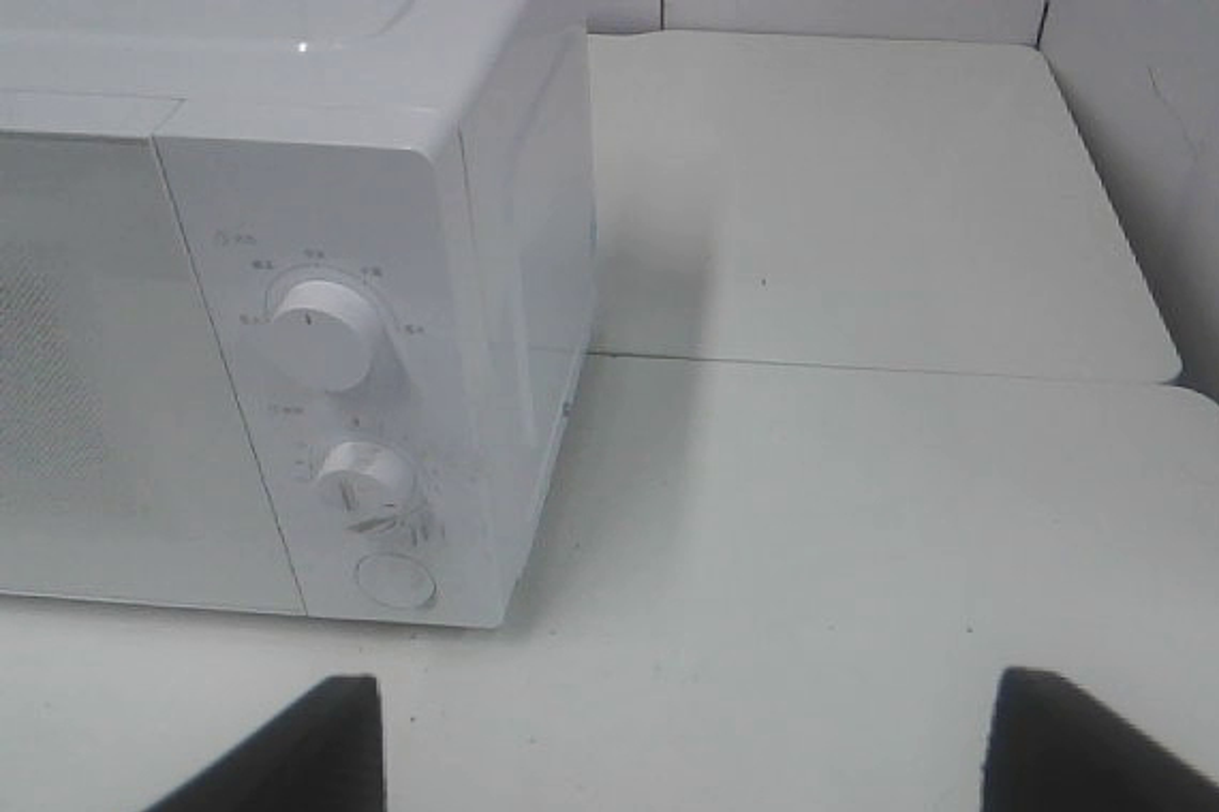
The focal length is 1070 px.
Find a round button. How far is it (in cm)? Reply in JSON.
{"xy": [392, 578], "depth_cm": 47.9}
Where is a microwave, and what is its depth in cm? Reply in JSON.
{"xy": [296, 223], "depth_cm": 36.3}
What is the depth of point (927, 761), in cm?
46.5
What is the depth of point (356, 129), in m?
0.35
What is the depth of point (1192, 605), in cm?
53.5
